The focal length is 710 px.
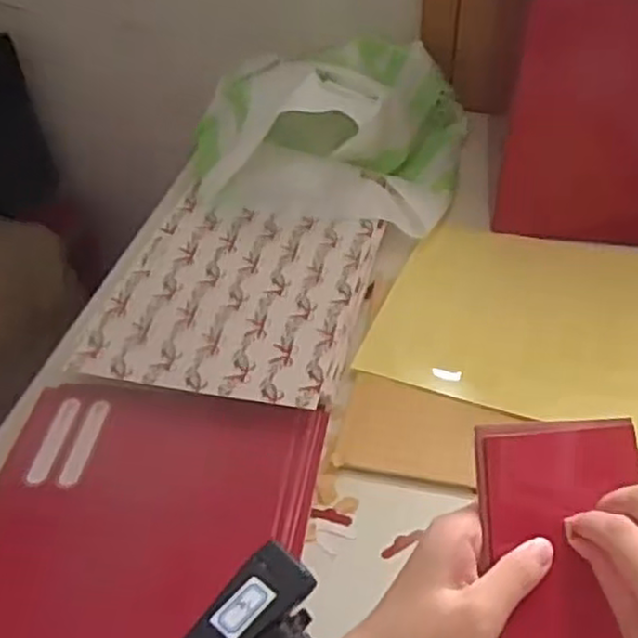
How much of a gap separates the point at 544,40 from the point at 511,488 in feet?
1.818

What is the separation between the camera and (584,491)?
339 millimetres

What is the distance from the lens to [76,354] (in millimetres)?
512

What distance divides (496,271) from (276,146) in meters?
0.242

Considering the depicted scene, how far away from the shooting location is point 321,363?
19.48 inches

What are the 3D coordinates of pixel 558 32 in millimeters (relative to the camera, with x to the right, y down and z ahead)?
(251, -301, 716)

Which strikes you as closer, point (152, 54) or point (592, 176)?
point (592, 176)

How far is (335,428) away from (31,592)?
19.9cm

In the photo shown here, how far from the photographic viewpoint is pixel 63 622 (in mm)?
426

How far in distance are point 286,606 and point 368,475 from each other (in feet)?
0.545

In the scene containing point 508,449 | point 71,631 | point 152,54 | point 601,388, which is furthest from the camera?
point 152,54

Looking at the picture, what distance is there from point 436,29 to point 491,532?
0.603m

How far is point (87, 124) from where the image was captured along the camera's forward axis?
1012mm

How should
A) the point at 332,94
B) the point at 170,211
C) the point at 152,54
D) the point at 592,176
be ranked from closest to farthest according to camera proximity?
the point at 332,94, the point at 170,211, the point at 592,176, the point at 152,54

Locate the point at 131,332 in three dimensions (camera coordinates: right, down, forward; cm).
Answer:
(-13.1, 0.9, 52.8)

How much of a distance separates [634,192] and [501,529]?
0.527m

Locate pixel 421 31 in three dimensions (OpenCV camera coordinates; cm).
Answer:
(11.2, -31.3, 75.9)

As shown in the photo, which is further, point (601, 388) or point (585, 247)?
point (585, 247)

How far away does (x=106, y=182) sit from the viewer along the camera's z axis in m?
1.021

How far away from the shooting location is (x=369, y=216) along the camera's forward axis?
61.3cm

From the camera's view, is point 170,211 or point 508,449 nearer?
point 508,449

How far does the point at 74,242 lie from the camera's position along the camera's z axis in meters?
1.008

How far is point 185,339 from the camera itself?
521 mm
